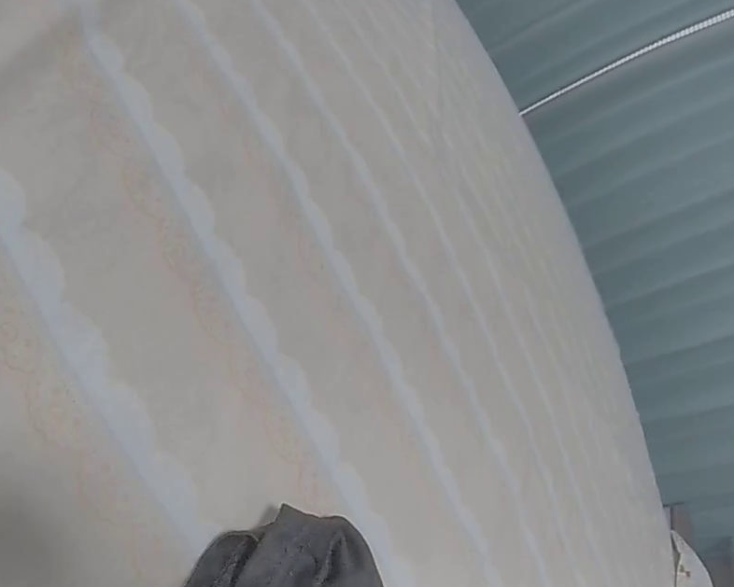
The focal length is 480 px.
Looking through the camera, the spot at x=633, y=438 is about 91.5 centimeters away.
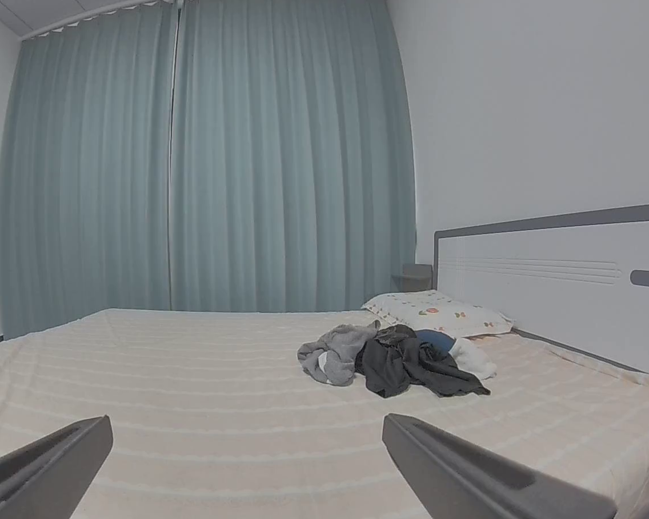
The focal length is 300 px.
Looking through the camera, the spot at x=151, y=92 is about 173.9 centimeters away.
